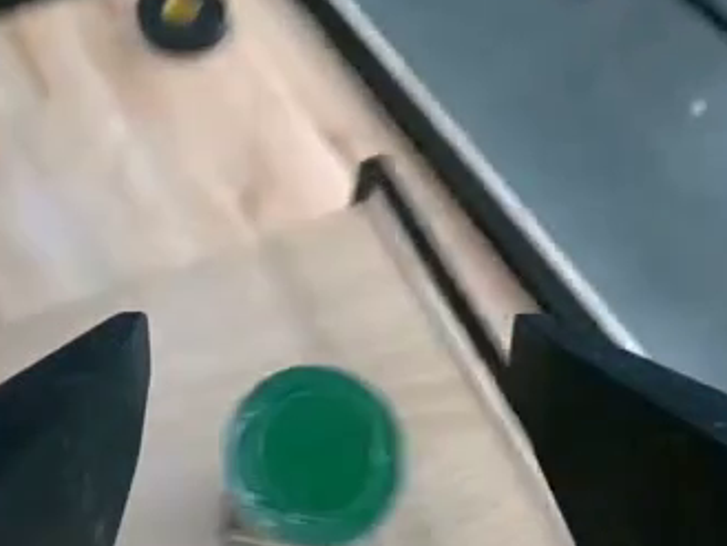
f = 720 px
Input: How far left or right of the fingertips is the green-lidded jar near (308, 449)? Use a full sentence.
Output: The TCP must translate sideways to align with the green-lidded jar near (308, 449), by 0.1 centimeters to the left.
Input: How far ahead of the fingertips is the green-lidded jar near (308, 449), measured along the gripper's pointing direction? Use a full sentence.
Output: The axial distance from the jaws to the green-lidded jar near (308, 449) is 4.8 centimeters.
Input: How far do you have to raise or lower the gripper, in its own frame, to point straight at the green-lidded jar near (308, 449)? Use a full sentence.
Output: The up/down move of the end effector in its own frame that lines it up with the green-lidded jar near (308, 449) is 5.8 centimeters down.
